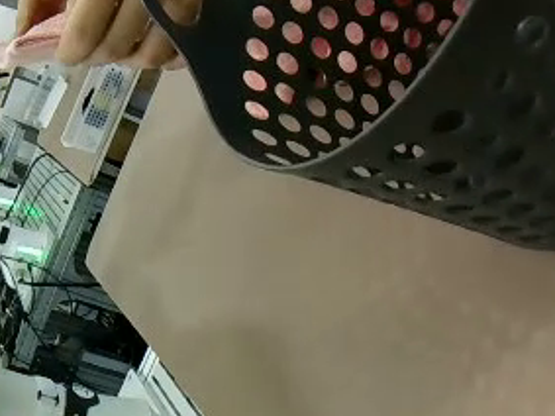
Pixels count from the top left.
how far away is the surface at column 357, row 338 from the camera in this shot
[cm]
53.2cm
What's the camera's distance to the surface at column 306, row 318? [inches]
23.4in
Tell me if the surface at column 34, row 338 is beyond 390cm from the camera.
No
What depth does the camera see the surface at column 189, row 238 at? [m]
0.854m
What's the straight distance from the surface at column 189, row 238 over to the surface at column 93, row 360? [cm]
160.4cm
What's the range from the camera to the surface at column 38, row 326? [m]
2.024m
